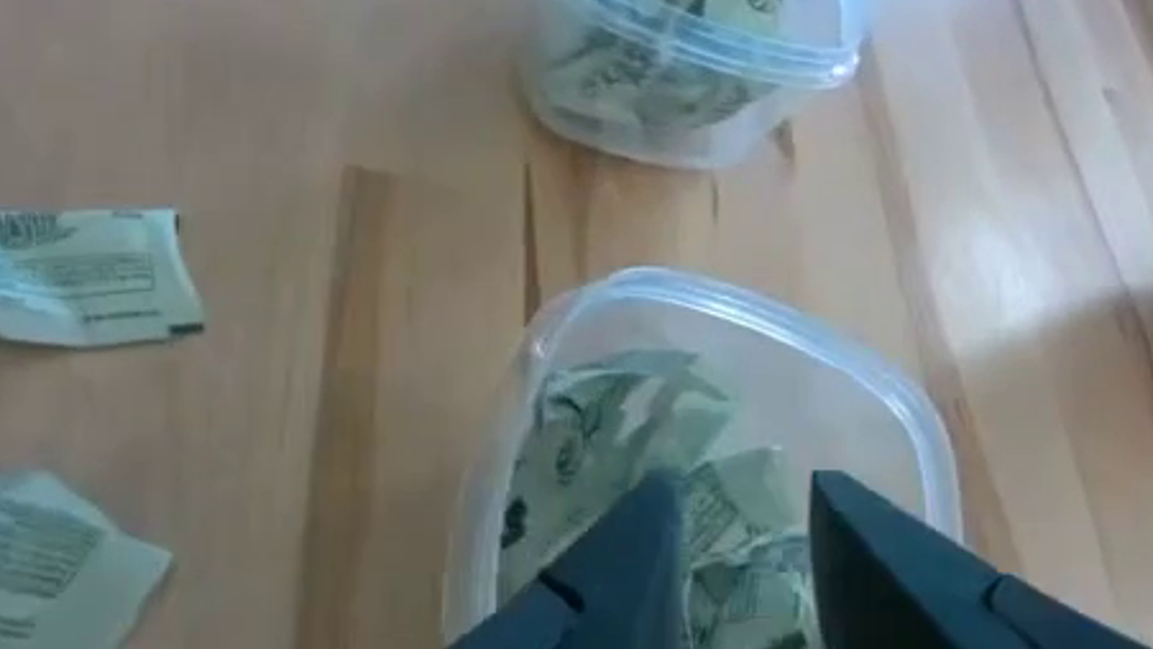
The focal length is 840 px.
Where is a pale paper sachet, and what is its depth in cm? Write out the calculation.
Pixel: (57, 277)
Endpoints: (33, 342), (38, 214)
Size in the image = √((38 − 33)² + (342 − 214)²) = 128 px
Actual size ≈ 2.5 cm
Depth = focal length × actual size / size in the image = 840 × 2.5 / 128 = 16.4 cm
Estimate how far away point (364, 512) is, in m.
0.168
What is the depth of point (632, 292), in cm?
15.0
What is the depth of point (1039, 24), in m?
0.373
